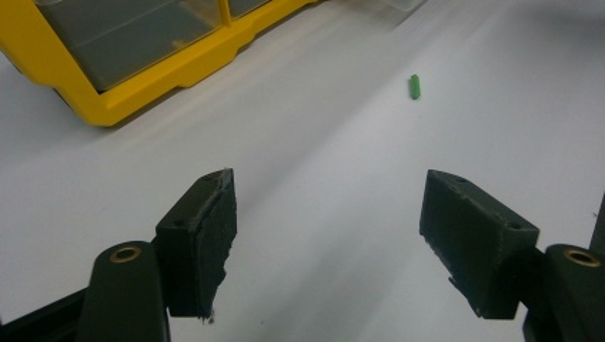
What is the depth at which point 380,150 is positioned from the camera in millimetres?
230

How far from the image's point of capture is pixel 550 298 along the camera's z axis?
61 millimetres

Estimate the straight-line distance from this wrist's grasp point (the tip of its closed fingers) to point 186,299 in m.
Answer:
0.06

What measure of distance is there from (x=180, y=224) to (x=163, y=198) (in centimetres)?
15.1

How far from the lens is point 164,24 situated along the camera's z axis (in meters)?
0.23

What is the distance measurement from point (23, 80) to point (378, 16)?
336 millimetres

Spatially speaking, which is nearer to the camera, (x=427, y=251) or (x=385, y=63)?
(x=427, y=251)

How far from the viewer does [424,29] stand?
0.31 metres

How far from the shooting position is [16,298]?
0.17m

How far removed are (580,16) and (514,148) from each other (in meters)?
0.23

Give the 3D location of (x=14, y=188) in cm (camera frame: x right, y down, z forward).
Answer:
(-19.5, 1.2, 20.8)

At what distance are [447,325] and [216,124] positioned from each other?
0.20 meters

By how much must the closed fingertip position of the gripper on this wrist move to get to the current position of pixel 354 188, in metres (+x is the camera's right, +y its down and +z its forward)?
(0.026, 0.004, 0.099)

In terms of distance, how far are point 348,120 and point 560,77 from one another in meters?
0.20

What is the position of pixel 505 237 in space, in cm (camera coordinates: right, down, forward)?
(4.6, 1.5, 6.9)

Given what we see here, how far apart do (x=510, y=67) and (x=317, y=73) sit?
17.9 cm

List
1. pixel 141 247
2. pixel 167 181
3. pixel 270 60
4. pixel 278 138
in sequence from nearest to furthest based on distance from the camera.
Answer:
pixel 141 247 < pixel 167 181 < pixel 278 138 < pixel 270 60

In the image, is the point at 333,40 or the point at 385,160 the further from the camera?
the point at 333,40

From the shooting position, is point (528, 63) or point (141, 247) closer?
point (141, 247)

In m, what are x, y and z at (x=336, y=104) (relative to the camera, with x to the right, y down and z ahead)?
(0.027, -0.055, 0.254)

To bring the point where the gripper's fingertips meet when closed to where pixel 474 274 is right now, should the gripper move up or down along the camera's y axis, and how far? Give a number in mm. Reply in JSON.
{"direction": "down", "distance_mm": 19}

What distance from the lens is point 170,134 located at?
23.5cm

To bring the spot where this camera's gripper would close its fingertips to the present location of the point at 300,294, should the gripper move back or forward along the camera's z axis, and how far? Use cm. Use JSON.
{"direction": "forward", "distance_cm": 6.2}

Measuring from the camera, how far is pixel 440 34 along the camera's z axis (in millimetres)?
309

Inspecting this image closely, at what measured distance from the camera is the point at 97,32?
0.629ft

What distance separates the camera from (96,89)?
8.23 inches

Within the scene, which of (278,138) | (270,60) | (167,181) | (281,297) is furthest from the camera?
(270,60)
